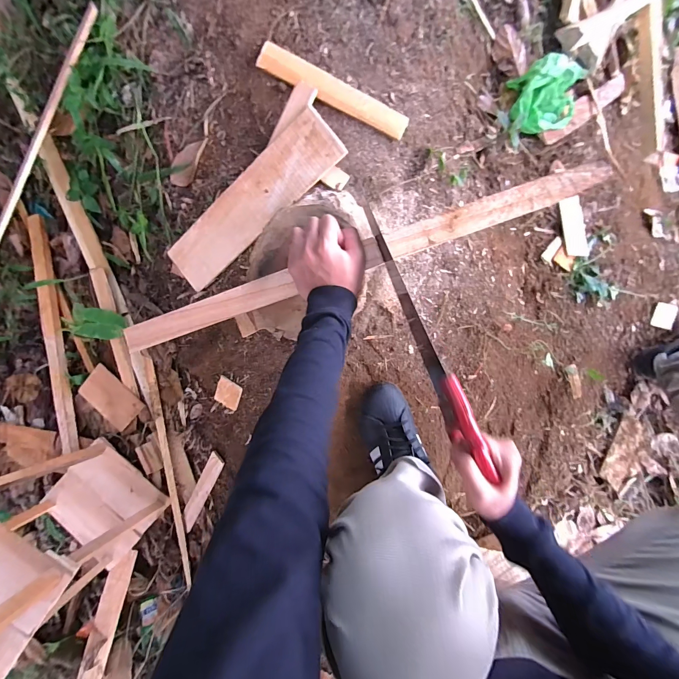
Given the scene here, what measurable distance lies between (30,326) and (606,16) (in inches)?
63.95

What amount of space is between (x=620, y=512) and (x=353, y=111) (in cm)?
102.5

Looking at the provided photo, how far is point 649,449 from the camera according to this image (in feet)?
2.584

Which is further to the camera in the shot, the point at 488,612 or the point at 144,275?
the point at 144,275

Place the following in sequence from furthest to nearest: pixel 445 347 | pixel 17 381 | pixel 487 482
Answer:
pixel 17 381, pixel 445 347, pixel 487 482

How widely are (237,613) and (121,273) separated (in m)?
0.841

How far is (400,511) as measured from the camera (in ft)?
0.767

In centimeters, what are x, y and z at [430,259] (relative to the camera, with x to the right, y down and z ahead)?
(17.5, -15.3, 63.9)

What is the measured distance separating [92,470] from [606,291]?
4.232 ft

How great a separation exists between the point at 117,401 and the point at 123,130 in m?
0.617

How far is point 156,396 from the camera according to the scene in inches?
31.36

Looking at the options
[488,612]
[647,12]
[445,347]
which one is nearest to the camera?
[488,612]

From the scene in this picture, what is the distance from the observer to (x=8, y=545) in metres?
0.526

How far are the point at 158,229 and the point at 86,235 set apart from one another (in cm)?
20.9

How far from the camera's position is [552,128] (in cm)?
76.8

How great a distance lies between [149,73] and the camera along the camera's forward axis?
63.8 centimetres

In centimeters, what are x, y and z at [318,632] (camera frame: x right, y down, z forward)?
(-1.3, 17.6, 20.0)

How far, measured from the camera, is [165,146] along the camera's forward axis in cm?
65.6

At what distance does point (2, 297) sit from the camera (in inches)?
35.69

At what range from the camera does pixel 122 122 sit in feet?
2.219

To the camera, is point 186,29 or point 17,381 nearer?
point 186,29

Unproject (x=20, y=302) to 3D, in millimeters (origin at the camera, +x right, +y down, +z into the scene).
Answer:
(-876, -100, 917)

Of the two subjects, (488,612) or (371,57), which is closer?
(488,612)
